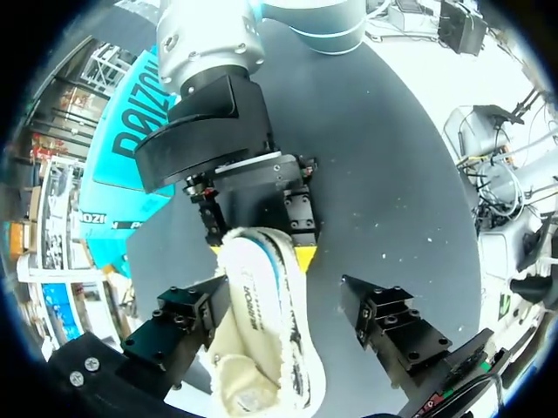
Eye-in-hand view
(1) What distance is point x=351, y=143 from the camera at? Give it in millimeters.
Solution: I'd say 175 millimetres.
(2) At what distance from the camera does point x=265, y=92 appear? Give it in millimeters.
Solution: Maybe 224 millimetres.
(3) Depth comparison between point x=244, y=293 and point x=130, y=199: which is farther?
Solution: It's point x=130, y=199.
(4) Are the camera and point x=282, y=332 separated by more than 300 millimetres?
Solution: No
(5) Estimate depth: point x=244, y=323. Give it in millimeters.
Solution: 152 millimetres from the camera.
